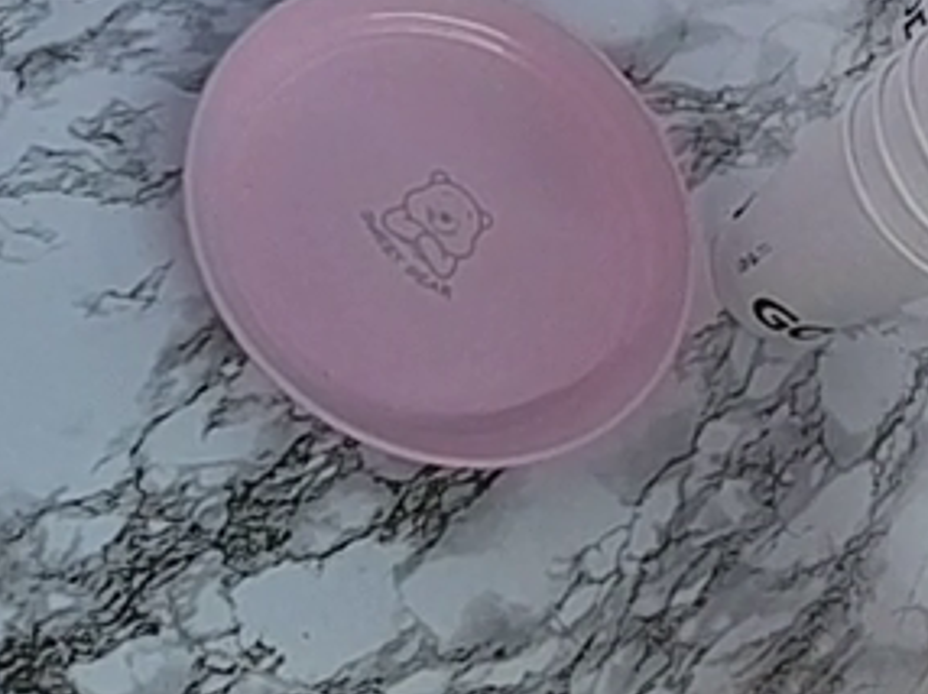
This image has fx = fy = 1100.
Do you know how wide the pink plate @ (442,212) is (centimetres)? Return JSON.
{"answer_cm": 19.7}

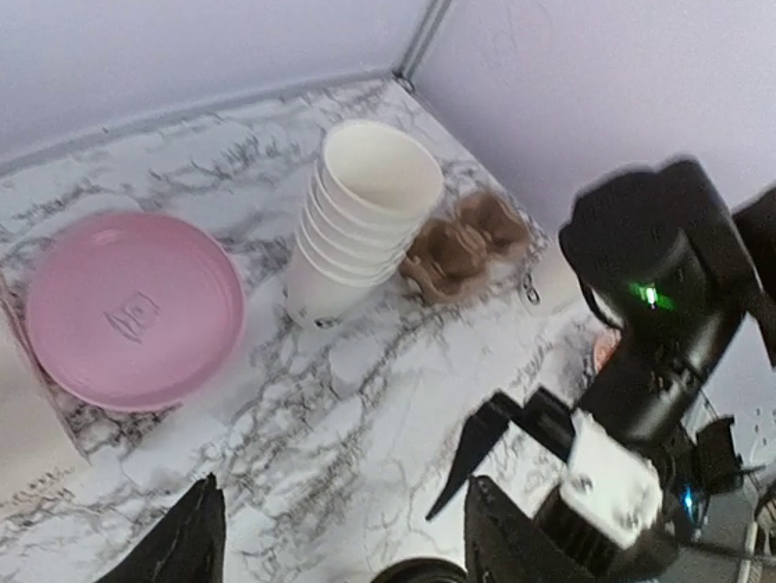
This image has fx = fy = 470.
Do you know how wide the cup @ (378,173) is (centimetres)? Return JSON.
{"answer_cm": 8.6}

